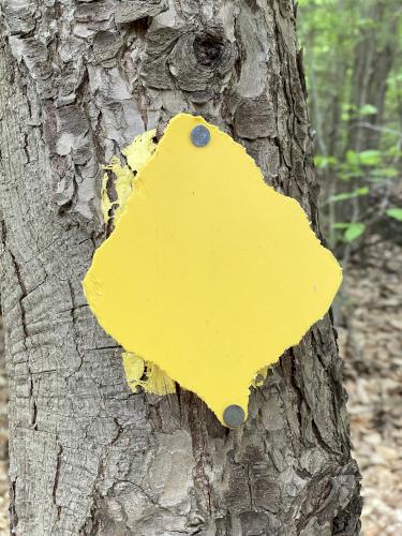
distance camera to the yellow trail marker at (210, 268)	38 centimeters
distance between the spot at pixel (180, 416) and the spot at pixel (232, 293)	6 centimeters
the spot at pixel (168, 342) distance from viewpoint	38 centimeters
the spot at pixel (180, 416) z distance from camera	39 centimeters
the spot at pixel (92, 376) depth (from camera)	39 centimeters
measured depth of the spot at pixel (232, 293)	38 centimeters
